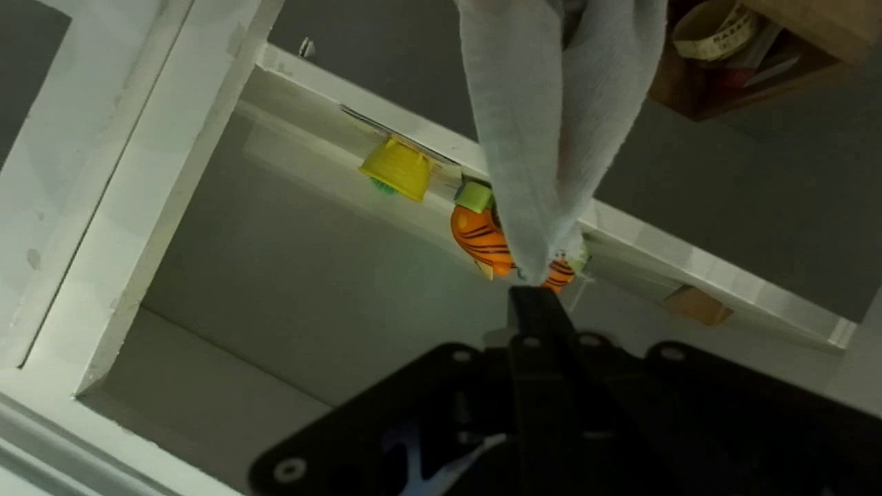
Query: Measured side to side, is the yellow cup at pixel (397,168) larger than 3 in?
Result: No.
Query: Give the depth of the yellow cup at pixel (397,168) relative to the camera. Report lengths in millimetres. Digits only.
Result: 390
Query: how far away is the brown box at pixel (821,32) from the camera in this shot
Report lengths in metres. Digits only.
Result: 0.328
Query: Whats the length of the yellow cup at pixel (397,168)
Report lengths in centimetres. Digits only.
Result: 5.0
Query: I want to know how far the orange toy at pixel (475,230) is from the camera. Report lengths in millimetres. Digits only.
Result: 391
